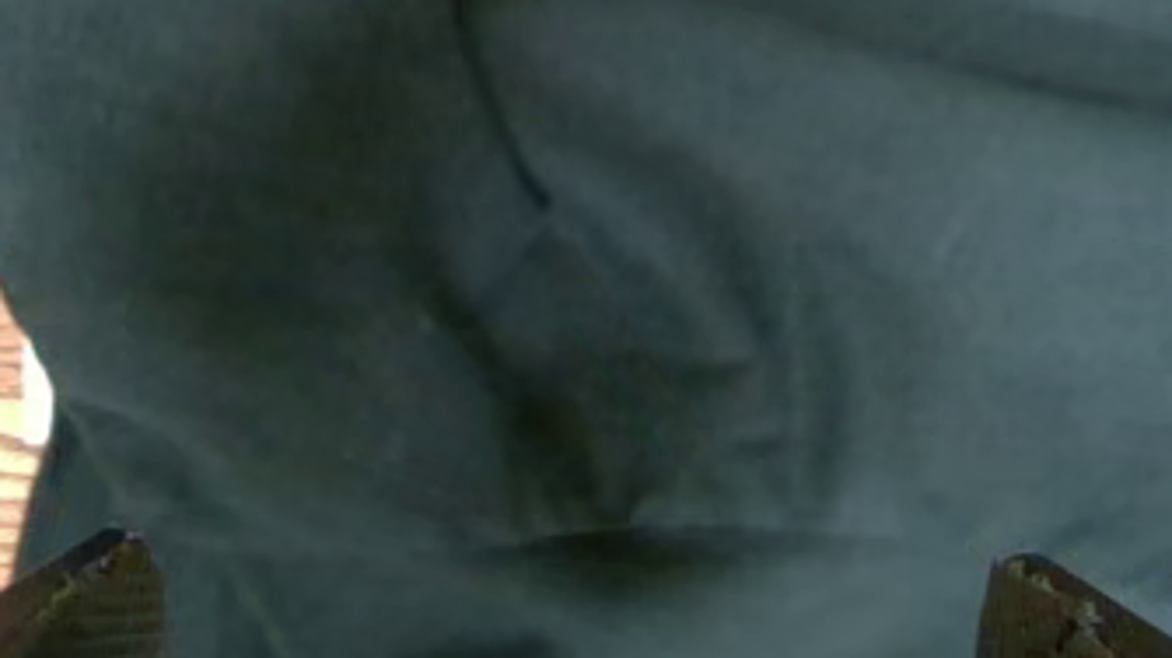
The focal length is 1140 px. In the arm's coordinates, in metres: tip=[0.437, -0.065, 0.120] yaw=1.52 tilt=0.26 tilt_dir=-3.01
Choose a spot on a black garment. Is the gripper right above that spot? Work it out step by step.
Black garment: at (655, 281)
Going straight down, the gripper lands at: (604, 252)
Offset right in the image ≈ 0.009 m
Offset up in the image ≈ -0.006 m
Image right, in the arm's axes = (cos(yaw), sin(yaw)) = (cos(1.52), sin(1.52)) = (0.051, 0.999)
Image up, in the arm's axes = (-sin(yaw), cos(yaw)) = (-0.999, 0.051)
Move = offset right * image right + offset up * image up = 0.009 * (0.051, 0.999) + (-0.006) * (-0.999, 0.051) = (0.006, 0.009) m
Target = tip + move = (0.437, -0.065) + (0.006, 0.009) = (0.443, -0.056) m
Distance to move = sqrt(0.006^2 + 0.009^2) = 0.011 m
Lined up (within 0.02 m)? 0.011 < 0.02, so yes
